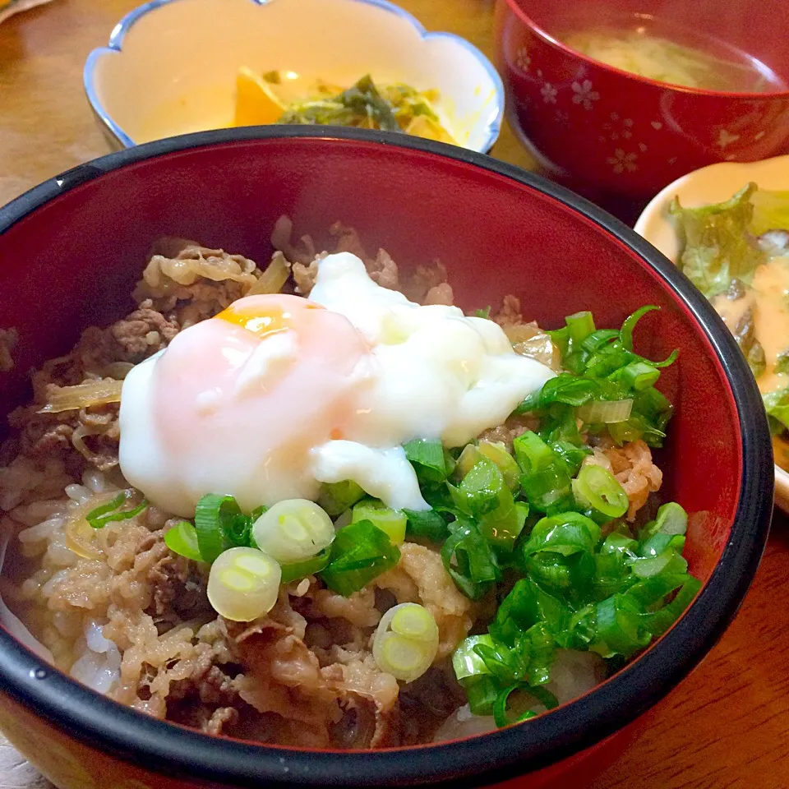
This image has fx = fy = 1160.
What does the poached egg measure lengthwise (inches)? Roughly is fine. Return JSON. Answer: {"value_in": 3}
Determine the distance from the sliced onion at (x=82, y=395) to the poached egg at (x=313, y=394). In inches, please. Roughly is fine. Return JSON. Answer: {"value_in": 2}
Looking at this photo, what's the depth of the poached egg (inches)? Roughly is fine. Return JSON. Answer: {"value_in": 8}
